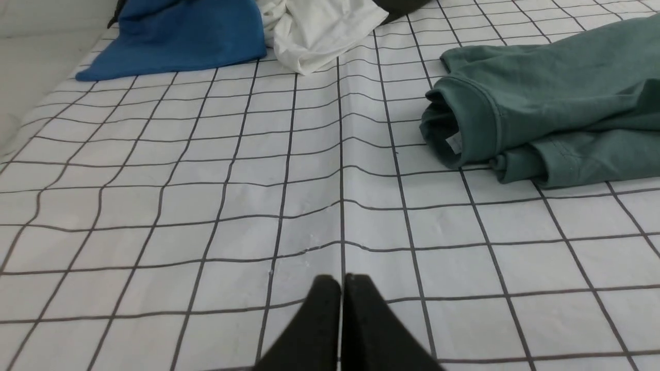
Which object lies further away from the lens, the spot at pixel (528,306) or the spot at pixel (581,228)? Reply in plain English.
The more distant is the spot at pixel (581,228).

Is the spot at pixel (389,328) farther from the camera than the spot at pixel (86,266)? (yes/no)
no

Say the depth of the spot at pixel (193,170). Reply in plain English.
Somewhere near 0.390 meters.

Which is farther from the spot the photo was taken from, the spot at pixel (26,272) or the spot at pixel (85,156)? Reply in plain English.
The more distant is the spot at pixel (85,156).

